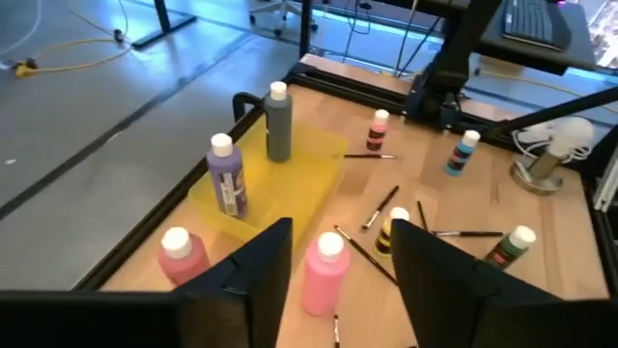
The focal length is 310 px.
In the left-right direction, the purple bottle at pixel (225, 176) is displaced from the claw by 13.6cm to the left.
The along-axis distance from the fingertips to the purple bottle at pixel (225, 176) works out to 32.8cm.
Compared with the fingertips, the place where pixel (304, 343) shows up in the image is lower.
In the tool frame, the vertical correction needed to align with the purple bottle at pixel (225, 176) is 9.8cm down.
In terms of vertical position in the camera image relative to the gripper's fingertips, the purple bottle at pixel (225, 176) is further up.
